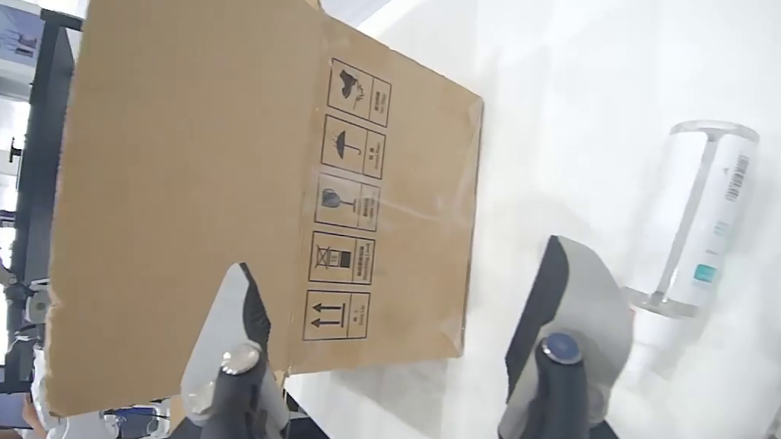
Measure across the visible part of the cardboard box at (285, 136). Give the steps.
Physical size ~ 29.0 cm
Endpoints: (66, 119), (478, 151)
Apparent size = sqrt((478 - 66)**2 + (151 - 119)**2) = 413 px
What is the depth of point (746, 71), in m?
0.19
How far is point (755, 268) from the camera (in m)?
0.18
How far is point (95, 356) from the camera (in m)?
0.17
